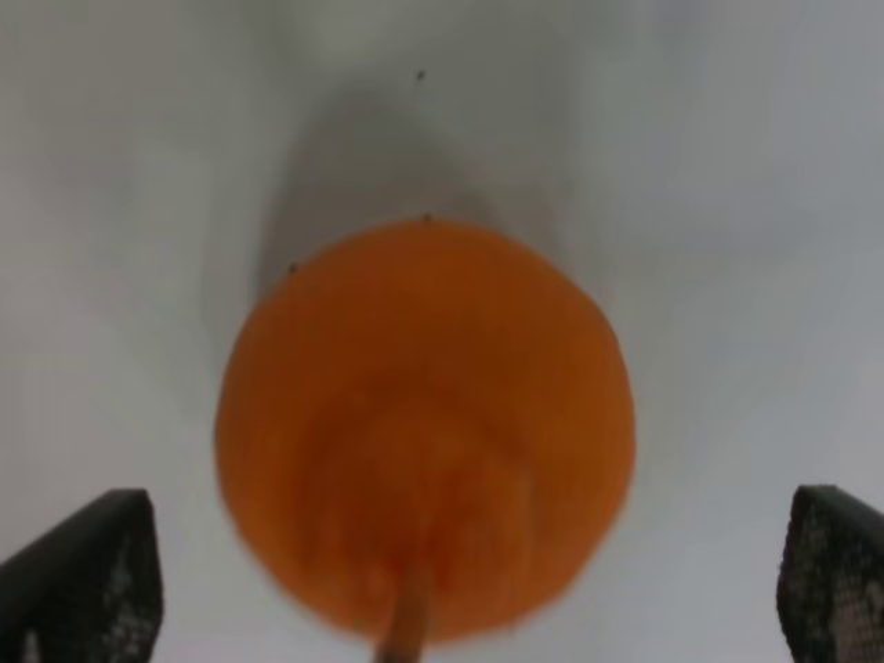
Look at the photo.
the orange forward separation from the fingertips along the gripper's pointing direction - 1.0 inches.
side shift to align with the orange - 0.3 inches left.
